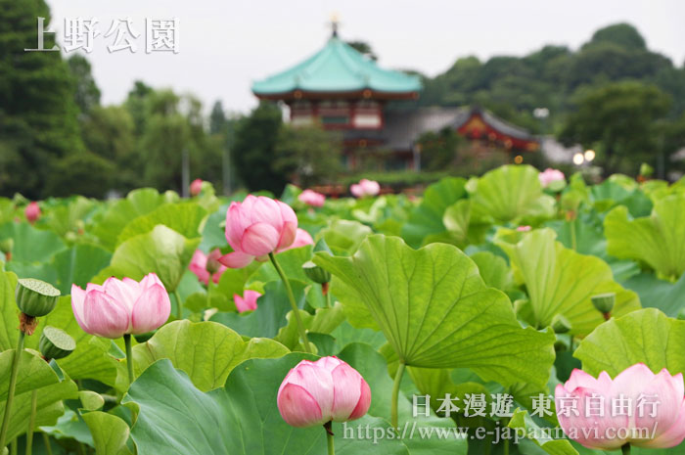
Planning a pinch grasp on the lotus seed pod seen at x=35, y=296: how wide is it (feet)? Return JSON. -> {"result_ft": 0.3}
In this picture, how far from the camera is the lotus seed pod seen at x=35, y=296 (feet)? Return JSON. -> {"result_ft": 6.8}
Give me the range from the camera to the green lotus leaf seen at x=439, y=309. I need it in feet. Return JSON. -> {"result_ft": 6.9}
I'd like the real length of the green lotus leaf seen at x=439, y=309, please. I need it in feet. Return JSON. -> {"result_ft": 1.7}
